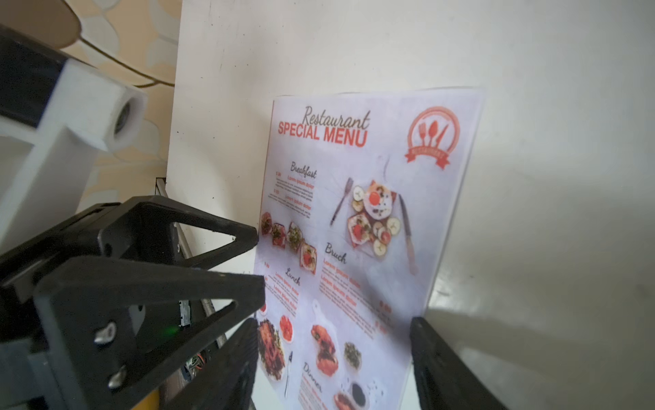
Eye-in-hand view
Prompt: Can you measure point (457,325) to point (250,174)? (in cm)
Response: 17.9

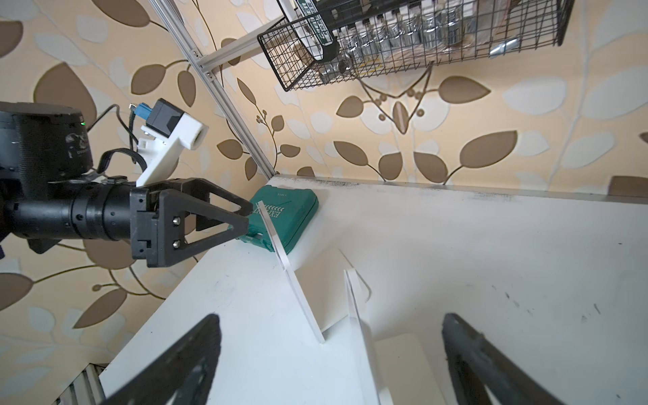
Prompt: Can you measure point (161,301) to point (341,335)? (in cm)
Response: 63.9

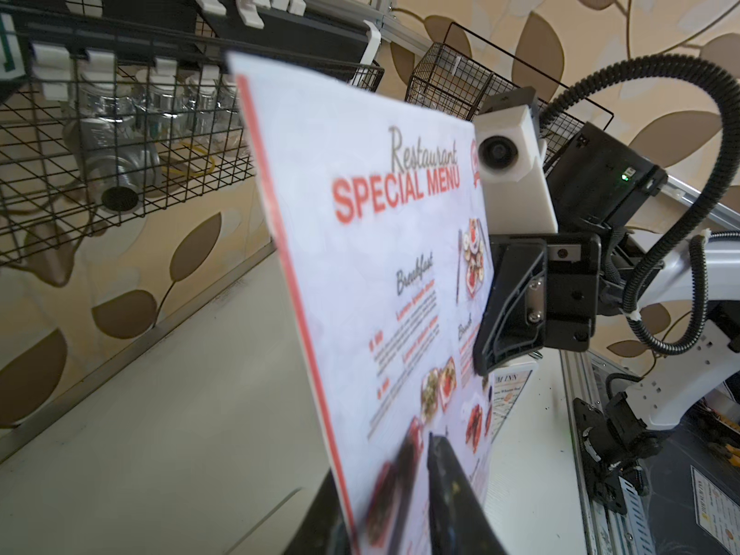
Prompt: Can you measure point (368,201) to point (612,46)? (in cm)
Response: 72.9

